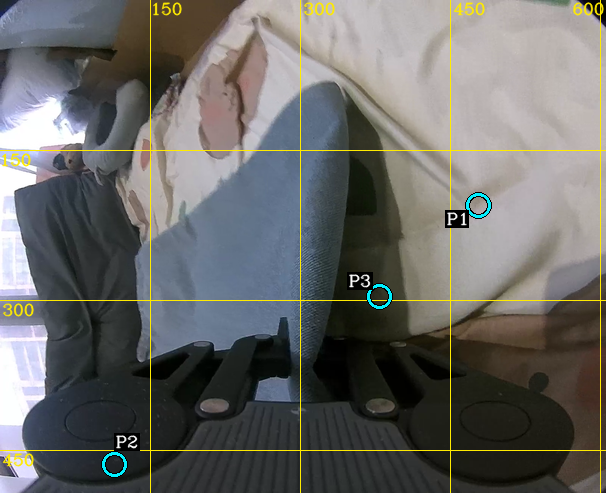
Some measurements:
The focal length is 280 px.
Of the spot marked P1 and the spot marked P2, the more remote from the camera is the spot marked P1.
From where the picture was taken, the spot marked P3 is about 6.3 inches away.
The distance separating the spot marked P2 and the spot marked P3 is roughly 5.9 inches.
